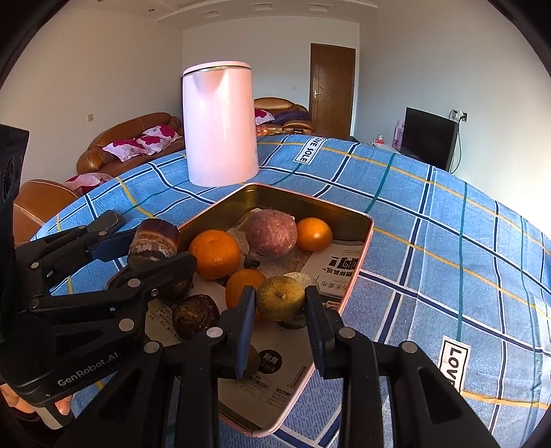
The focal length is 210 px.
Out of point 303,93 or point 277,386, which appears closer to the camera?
point 277,386

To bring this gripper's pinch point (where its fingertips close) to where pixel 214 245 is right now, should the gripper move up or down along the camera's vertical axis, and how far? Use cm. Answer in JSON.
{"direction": "up", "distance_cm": 3.0}

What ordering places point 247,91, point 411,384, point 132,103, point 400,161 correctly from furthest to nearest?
point 132,103
point 400,161
point 247,91
point 411,384

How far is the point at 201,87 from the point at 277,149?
0.721ft

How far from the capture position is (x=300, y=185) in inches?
13.41

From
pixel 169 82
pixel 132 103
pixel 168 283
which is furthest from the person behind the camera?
pixel 169 82

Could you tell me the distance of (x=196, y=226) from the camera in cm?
19.1

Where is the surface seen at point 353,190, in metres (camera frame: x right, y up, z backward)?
(0.122, 0.075, -0.322)

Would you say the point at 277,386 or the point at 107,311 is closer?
the point at 107,311

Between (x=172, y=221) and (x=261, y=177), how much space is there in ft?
0.592

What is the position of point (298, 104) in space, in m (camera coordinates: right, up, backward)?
(0.396, 2.593, -3.540)

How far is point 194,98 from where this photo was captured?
259 mm

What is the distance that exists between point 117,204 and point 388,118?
300.4 cm

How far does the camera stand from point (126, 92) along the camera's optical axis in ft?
6.549

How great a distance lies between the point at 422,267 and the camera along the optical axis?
7.62 inches

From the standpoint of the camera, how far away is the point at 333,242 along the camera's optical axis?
0.224 meters

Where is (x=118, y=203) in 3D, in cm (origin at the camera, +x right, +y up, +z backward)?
(-28.4, 6.1, -29.5)

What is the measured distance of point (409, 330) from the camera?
0.139 meters

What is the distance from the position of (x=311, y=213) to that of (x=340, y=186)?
138mm

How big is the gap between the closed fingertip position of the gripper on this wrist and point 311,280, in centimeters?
3.1

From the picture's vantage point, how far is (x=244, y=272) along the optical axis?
0.513 ft

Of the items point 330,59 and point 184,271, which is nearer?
point 184,271

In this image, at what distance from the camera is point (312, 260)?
0.678ft

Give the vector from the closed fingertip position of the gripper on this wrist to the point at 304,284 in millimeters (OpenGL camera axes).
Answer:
(17, 3, -16)

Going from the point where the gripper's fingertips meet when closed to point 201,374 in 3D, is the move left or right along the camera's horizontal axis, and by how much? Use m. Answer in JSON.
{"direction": "left", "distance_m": 0.026}

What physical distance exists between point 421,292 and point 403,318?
0.042 metres

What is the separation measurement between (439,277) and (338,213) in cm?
13.9
